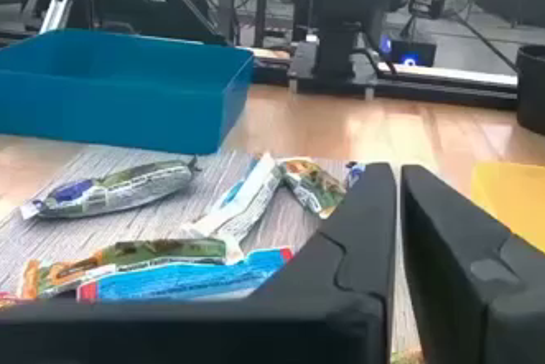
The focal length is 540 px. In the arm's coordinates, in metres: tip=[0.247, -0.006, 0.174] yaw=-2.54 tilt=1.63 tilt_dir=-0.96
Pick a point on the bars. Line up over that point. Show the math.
Bars: at (130, 188)
Going straight down, the gripper lands: below the picture
Offset right in the picture ≈ -0.168 m
Offset up in the picture ≈ 0.283 m
Picture right, in the arm's axes = (cos(yaw), sin(yaw)) = (cos(-2.54), sin(-2.54)) = (-0.824, -0.566)
Picture up, in the arm's axes = (-sin(yaw), cos(yaw)) = (0.566, -0.824)
Move = offset right × picture right + offset up × picture up = -0.168 × (-0.824, -0.566) + 0.283 × (0.566, -0.824) = (0.299, -0.138) m
Target = tip + move = (0.247, -0.006) + (0.299, -0.138) = (0.546, -0.144) m
Distance to move = √(0.299² + (-0.138)²) = 0.329 m
Already lined up (within 0.02 m)? 0.329 ≥ 0.02, so no
